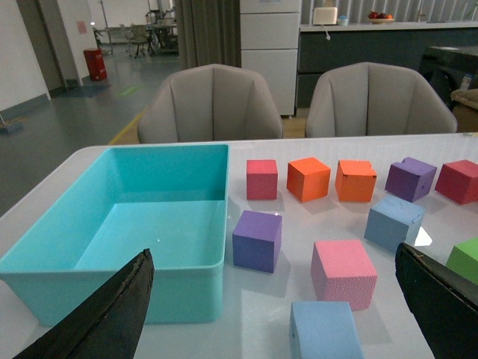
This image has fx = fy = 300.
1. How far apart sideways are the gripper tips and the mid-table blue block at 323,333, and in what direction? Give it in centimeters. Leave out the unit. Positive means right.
+7.0
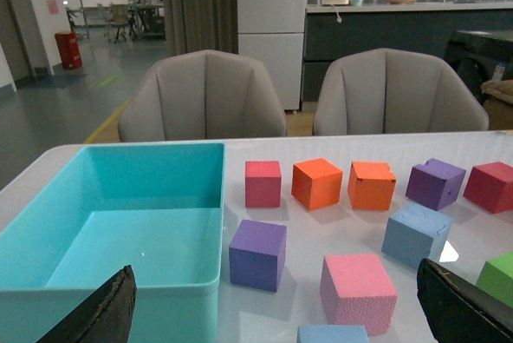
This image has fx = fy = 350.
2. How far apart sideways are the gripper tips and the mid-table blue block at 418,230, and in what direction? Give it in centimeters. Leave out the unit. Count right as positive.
+21.7
